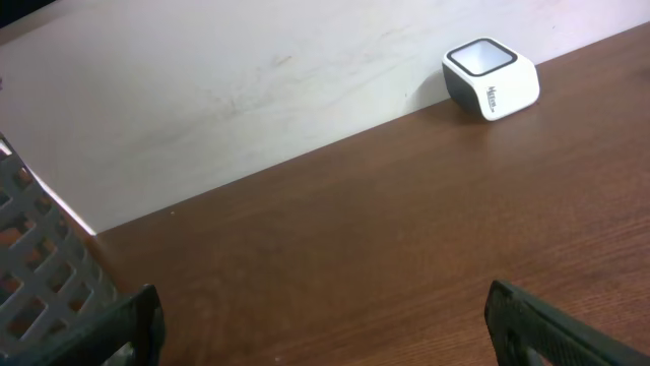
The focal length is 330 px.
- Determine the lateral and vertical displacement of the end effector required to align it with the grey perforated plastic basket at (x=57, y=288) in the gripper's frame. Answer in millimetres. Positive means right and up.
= -198, -103
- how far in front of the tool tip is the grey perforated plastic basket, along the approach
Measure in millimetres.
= 111
